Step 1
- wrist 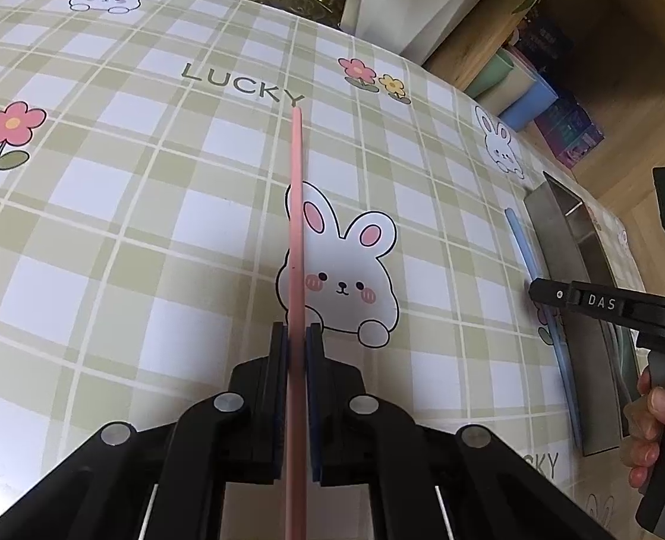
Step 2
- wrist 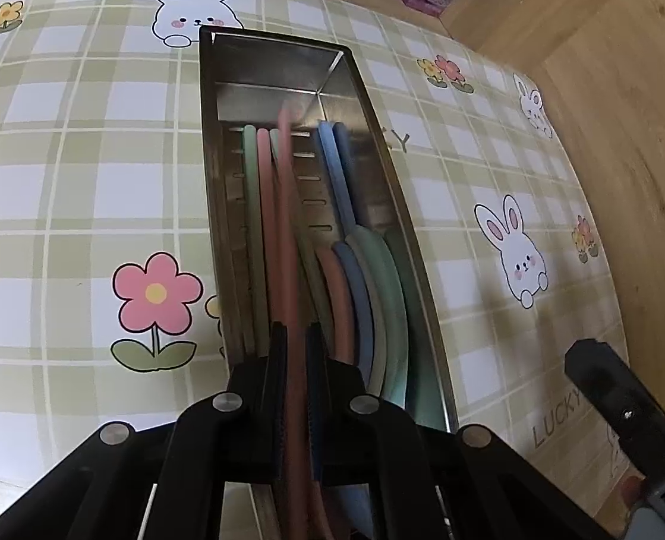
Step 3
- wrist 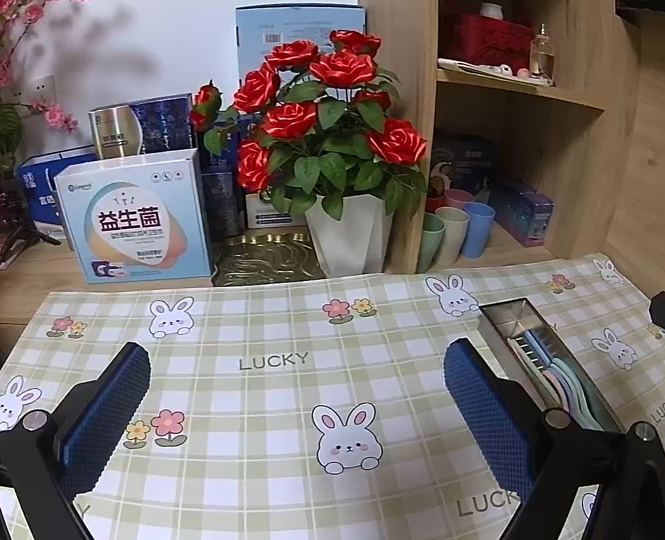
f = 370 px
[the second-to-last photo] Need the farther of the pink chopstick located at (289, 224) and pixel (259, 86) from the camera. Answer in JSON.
{"answer": "pixel (259, 86)"}
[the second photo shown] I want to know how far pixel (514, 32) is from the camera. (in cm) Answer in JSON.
{"answer_cm": 35.9}
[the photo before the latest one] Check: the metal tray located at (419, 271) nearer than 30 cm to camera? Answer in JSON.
{"answer": true}
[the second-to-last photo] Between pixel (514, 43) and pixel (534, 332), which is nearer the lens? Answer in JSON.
{"answer": "pixel (534, 332)"}
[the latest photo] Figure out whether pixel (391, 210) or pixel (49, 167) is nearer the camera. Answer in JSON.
{"answer": "pixel (391, 210)"}
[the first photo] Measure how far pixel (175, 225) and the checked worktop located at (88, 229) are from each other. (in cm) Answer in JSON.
{"answer_cm": 4.2}
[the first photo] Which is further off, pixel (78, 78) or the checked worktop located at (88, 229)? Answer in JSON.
{"answer": "pixel (78, 78)"}
